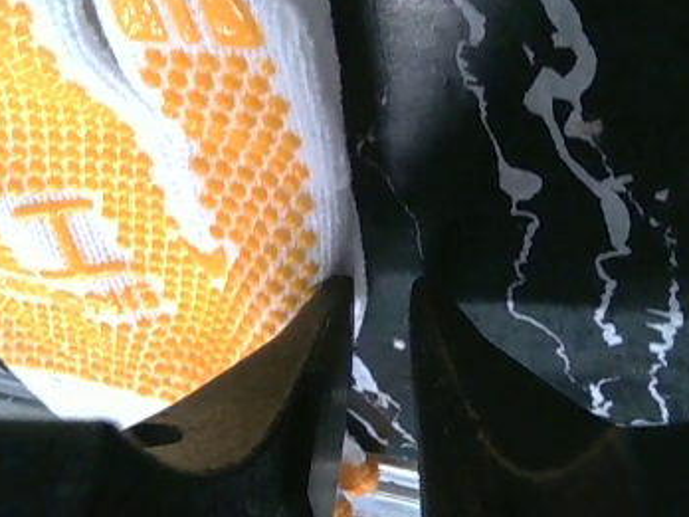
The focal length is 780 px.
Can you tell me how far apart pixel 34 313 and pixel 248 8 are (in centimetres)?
11.5

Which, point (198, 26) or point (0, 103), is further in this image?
point (0, 103)

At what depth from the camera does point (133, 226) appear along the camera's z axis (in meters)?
0.15

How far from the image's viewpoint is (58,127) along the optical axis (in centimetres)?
13.8

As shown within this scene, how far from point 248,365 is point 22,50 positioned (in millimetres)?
62

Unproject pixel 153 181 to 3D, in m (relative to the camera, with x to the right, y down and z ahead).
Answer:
(-0.034, -0.014, 0.139)

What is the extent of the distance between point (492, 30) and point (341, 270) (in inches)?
2.11

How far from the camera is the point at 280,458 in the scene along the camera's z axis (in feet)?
0.22

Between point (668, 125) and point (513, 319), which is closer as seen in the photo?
point (668, 125)

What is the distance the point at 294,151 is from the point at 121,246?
55 millimetres

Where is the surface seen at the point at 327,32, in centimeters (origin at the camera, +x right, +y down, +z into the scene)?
(-0.2, -3.1, 10.6)

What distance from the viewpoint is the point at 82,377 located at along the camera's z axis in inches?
7.75

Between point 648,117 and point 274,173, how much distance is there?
5.6cm

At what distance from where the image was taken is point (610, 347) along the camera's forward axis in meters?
0.14

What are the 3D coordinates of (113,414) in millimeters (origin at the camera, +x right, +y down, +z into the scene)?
(-58, 39, 202)

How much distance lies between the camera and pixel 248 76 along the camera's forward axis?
0.11 metres

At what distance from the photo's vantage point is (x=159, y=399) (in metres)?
0.19

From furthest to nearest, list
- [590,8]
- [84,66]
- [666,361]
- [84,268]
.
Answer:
[84,268] > [666,361] > [84,66] > [590,8]

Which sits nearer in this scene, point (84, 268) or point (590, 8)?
point (590, 8)

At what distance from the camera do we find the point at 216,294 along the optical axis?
0.16m

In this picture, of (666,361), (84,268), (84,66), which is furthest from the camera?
(84,268)

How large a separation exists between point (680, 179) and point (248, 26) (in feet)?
0.21

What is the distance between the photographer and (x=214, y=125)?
117 millimetres
